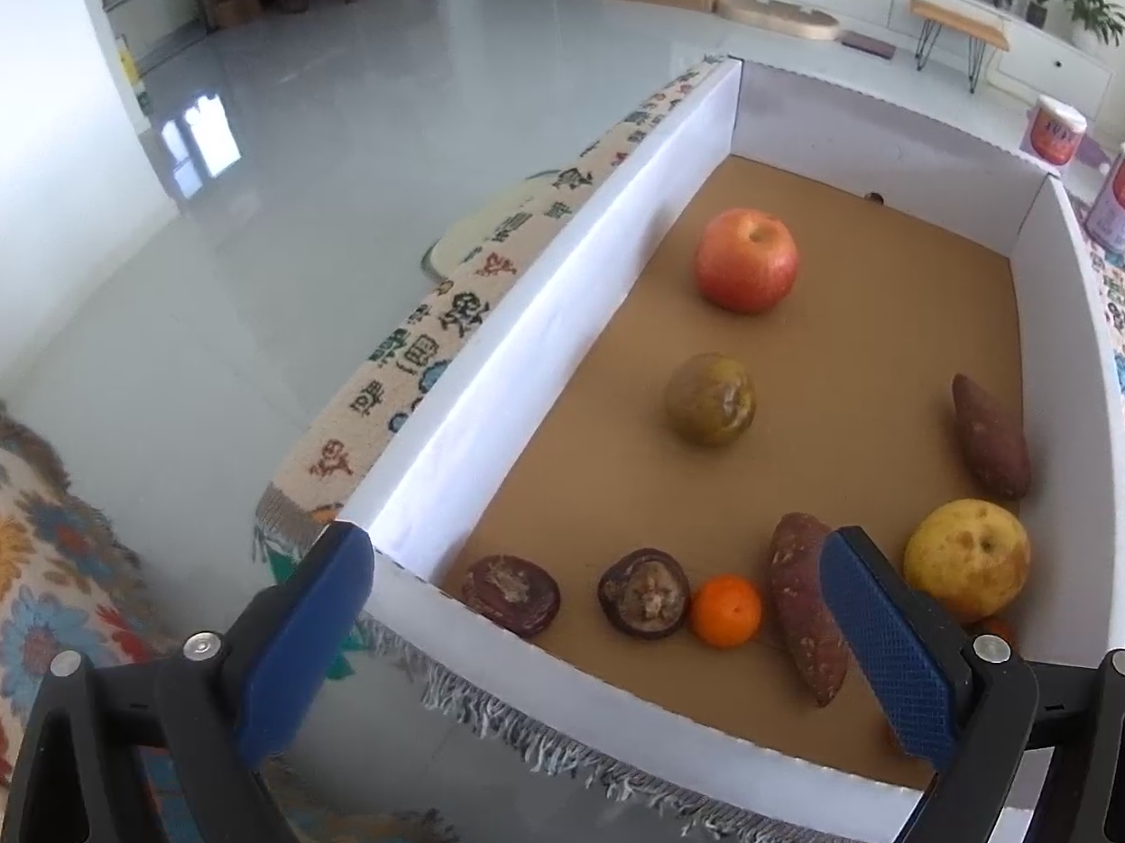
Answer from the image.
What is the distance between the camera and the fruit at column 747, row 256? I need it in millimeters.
321

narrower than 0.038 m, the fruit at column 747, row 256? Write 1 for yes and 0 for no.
0

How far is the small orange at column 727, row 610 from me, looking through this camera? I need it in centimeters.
22.1

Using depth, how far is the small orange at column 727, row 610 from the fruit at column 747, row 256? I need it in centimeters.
20.3

